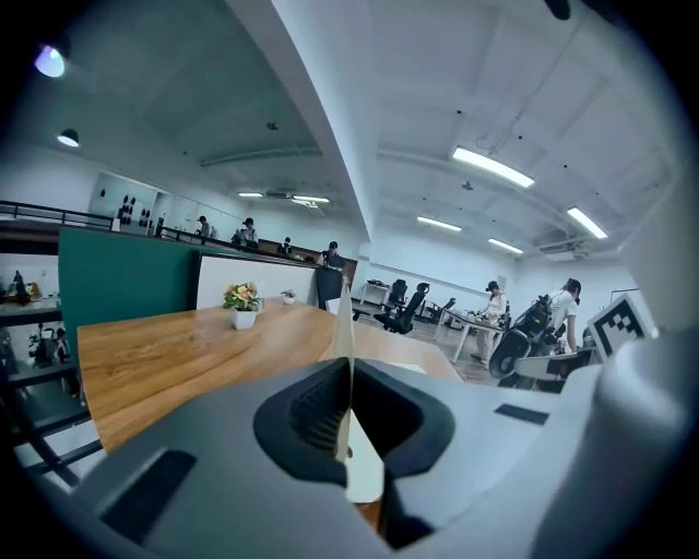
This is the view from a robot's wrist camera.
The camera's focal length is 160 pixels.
Say the depth of the surface at [476, 319].
A. 2.4 metres
B. 1.1 metres
C. 5.1 metres
D. 10.9 metres
-> A
how far apart the surface at [292, 132] and the surface at [435, 373]
A. 1.3 metres
B. 4.0 metres
C. 6.9 metres
D. 2.3 metres
-> B
Tell me the distance between the camera and the surface at [308, 168].
A. 1.7 metres
B. 0.8 metres
C. 3.7 metres
D. 0.4 metres
-> C
What depth would a depth sensor at the camera report for the surface at [311, 345]?
A. 0.4 metres
B. 0.7 metres
C. 0.5 metres
-> C
I want the one farther from the camera, the surface at [292, 132] or the surface at [436, 318].
A. the surface at [292, 132]
B. the surface at [436, 318]
-> B
